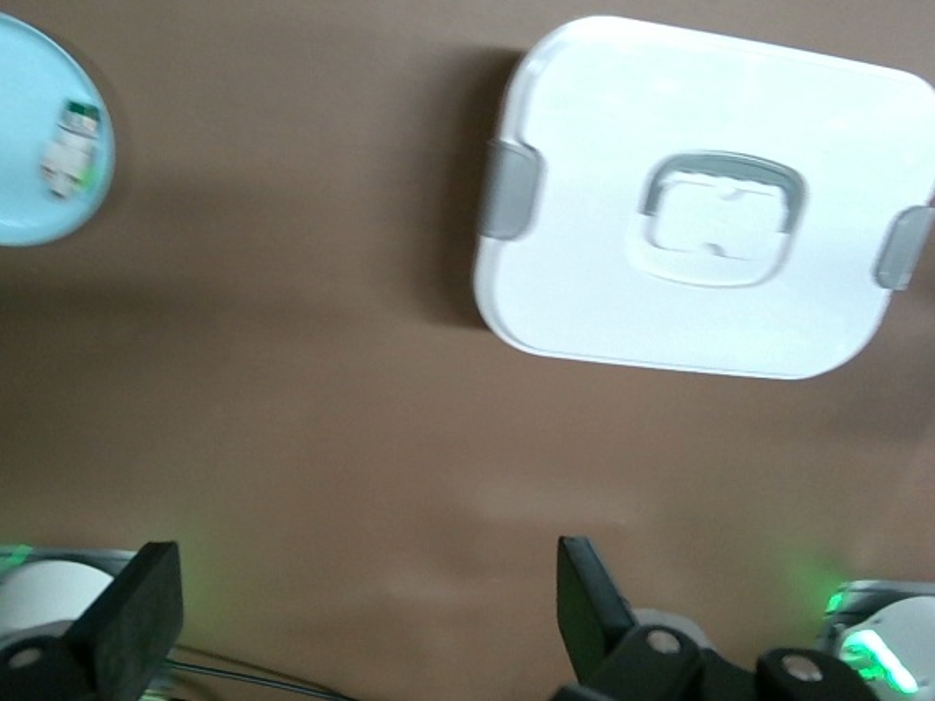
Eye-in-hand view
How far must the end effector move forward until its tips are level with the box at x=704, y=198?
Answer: The along-axis distance from the fingertips to the box at x=704, y=198 works out to 30.1 cm.
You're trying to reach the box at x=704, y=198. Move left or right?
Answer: To grasp the box at x=704, y=198, the jaws have to slide right.
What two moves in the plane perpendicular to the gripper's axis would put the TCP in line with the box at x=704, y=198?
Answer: The alignment correction needed for the box at x=704, y=198 in the end effector's frame is 21.8 cm to the right and 11.7 cm up.
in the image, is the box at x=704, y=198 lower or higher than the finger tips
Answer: In the image, the box at x=704, y=198 appears higher than the finger tips.
